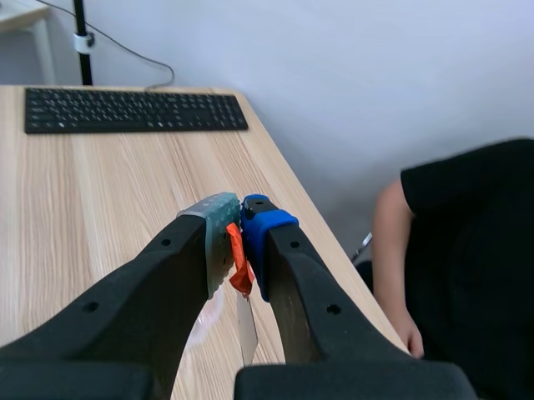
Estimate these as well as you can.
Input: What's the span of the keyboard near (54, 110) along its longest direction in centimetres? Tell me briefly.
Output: About 41 cm.
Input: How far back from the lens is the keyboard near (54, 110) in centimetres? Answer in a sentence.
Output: That's 58 cm.
